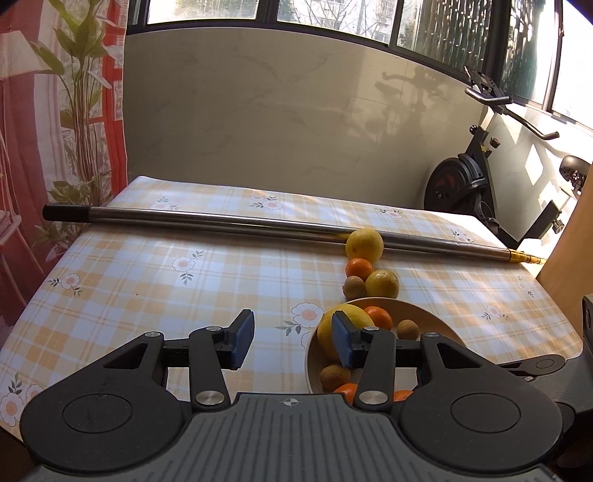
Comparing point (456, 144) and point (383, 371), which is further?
point (456, 144)

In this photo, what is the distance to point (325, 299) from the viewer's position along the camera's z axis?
0.345 metres

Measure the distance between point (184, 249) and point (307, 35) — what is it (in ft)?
4.382

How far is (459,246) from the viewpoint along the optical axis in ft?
1.530

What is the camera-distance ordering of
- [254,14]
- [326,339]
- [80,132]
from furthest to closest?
[254,14]
[80,132]
[326,339]

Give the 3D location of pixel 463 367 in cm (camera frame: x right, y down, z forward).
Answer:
(5.6, 3.8, 7.2)

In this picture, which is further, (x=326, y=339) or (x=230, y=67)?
(x=230, y=67)

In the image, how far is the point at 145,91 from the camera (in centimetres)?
120.3

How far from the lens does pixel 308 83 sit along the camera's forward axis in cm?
126.6

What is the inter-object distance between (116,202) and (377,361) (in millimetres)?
562

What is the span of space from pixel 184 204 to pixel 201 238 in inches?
4.85

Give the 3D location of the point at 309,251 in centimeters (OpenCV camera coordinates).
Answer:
(2.7, 0.1, 42.7)

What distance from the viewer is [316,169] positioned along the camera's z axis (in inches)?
61.04

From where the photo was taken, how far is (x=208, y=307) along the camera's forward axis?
0.306 m

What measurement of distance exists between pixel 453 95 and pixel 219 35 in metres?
1.379

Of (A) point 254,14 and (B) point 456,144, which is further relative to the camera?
(B) point 456,144

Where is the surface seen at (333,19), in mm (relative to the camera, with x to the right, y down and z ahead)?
(234, -1312, 1157)

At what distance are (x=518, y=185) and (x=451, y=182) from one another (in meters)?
0.395

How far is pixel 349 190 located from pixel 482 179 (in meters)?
0.799

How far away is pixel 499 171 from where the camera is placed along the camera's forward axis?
3.890ft

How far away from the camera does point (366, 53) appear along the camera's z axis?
1.162 metres

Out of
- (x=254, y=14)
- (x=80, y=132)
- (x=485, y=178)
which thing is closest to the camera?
(x=80, y=132)

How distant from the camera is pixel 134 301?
289 millimetres
